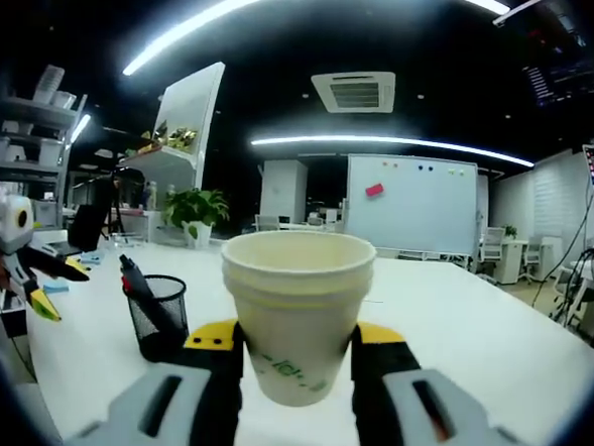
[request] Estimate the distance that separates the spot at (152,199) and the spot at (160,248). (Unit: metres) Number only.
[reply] 0.42
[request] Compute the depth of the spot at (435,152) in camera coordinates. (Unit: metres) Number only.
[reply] 3.94
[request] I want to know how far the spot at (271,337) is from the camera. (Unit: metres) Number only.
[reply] 0.07
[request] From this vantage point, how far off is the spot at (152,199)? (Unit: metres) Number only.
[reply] 1.06
